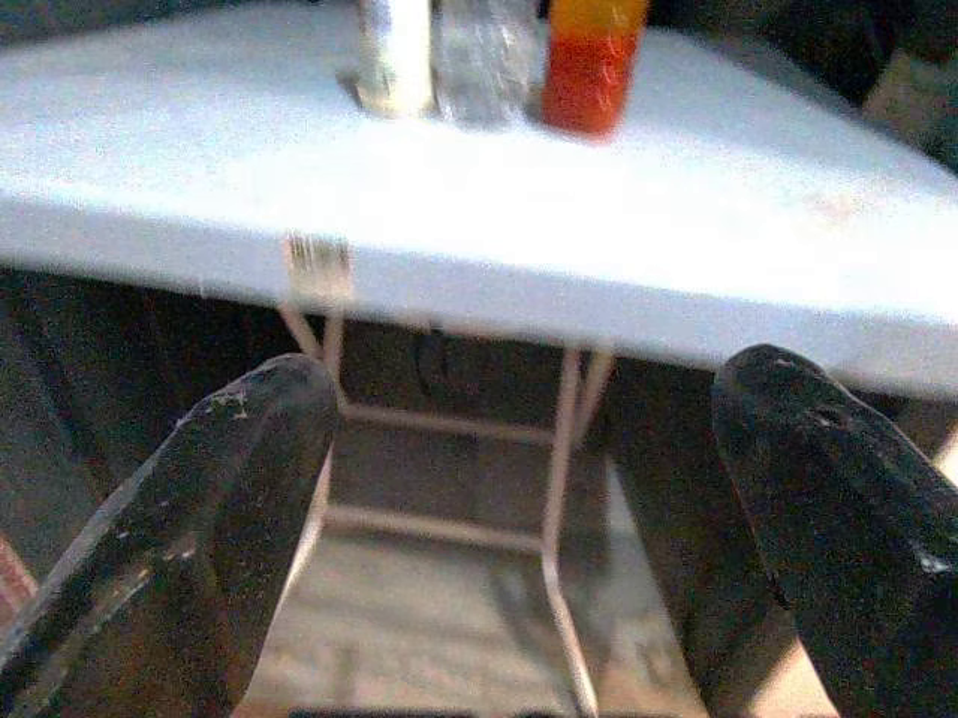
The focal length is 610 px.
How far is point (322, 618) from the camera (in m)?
0.874
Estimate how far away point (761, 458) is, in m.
0.085
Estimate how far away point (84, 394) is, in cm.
60.8
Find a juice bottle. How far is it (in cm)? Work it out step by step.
Position in the image: (592, 68)
Endpoints: (547, 61), (632, 71)
Span in pixels = √((632 - 547)² + (71 - 61)²) = 86 px
Actual span ≈ 5.4 cm
Distance from the camera = focal length × actual span / span in pixels = 610 × 5.4 / 86 = 38.3 cm
